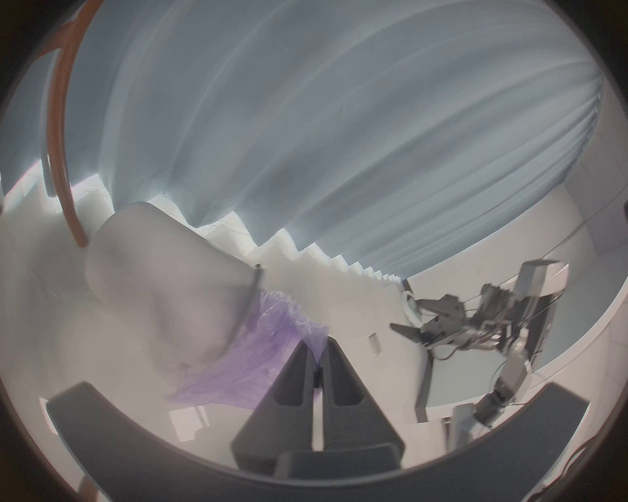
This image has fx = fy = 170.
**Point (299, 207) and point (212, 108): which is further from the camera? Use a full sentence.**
Seen from the camera, of point (299, 207) and point (212, 108) the further one is point (299, 207).

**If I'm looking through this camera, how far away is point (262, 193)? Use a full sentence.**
Point (262, 193) lies at roughly 17.0 inches from the camera.

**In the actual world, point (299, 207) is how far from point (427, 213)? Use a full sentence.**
Point (427, 213) lies at a distance from point (299, 207) of about 23.2 inches.

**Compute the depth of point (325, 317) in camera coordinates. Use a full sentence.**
Seen from the camera, point (325, 317) lies at a depth of 25.1 inches.

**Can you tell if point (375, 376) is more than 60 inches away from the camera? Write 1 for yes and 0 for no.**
0

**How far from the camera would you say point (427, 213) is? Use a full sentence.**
The distance from the camera to point (427, 213) is 25.6 inches.

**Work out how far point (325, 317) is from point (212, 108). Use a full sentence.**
Going straight from point (325, 317) to point (212, 108) covers 27.6 inches.

